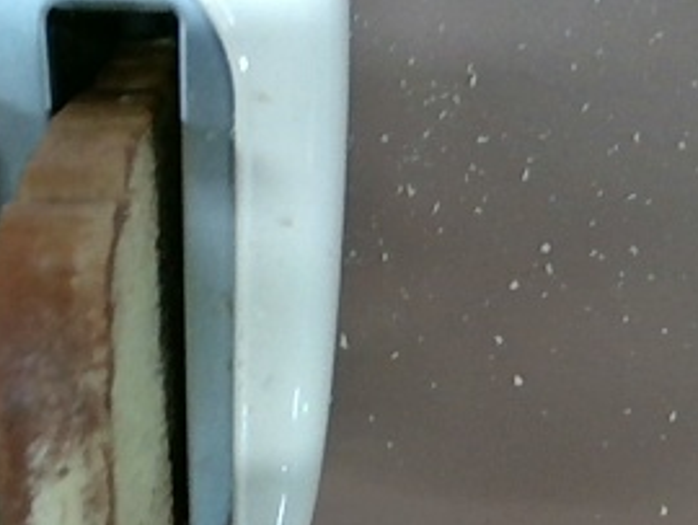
Of the two, the spot at (x=332, y=298) and the spot at (x=45, y=190), the one nearest the camera is the spot at (x=45, y=190).
The spot at (x=55, y=497) has a depth from the camera of 5.7 inches.
From where the picture was taken, the spot at (x=546, y=319) is about 15.3 inches away.
The camera is separated from the spot at (x=34, y=373) by 5.6 inches.
The distance from the camera to the spot at (x=125, y=360) is 6.2 inches.
The distance between the lens and the spot at (x=523, y=112) is 14.3 inches.
